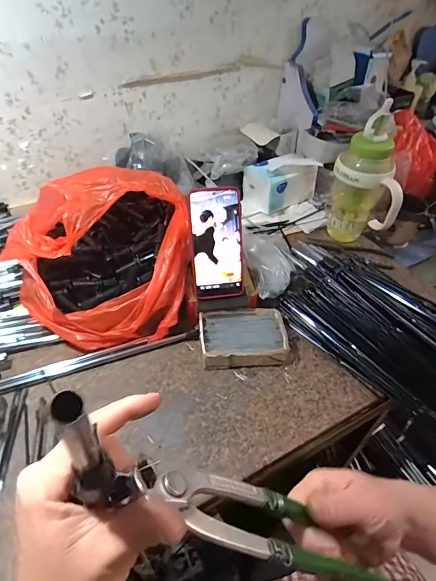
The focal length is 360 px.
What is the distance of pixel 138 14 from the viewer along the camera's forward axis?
65.4 cm

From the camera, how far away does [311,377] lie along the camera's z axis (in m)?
0.55

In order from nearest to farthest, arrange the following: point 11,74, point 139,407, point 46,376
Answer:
point 139,407, point 46,376, point 11,74

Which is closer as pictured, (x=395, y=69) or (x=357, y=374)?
(x=357, y=374)

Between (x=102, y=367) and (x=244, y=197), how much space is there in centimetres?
50.4

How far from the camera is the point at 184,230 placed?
1.900ft

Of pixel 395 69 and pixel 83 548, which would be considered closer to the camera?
pixel 83 548

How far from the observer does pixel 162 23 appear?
683mm

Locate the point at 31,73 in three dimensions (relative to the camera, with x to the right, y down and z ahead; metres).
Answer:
(-0.321, -0.374, 0.629)

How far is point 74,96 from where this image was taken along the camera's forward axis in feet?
2.25

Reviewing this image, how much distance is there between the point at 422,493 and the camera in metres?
0.30

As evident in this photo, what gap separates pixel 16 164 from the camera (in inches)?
28.21

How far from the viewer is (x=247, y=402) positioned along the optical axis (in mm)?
515

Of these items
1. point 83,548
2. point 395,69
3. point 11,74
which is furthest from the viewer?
point 395,69

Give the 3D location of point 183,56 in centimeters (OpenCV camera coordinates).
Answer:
(-7.0, -47.3, 73.7)

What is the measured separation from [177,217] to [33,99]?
36.0 cm

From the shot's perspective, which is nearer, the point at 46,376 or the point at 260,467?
the point at 260,467

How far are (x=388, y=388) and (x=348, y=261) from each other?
25.7 centimetres

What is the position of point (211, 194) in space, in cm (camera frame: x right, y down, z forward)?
(-1.0, -14.0, 53.0)

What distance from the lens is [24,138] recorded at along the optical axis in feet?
2.27

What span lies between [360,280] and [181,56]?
0.57 meters

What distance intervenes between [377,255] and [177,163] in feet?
1.46

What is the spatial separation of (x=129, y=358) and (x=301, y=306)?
29.4 centimetres
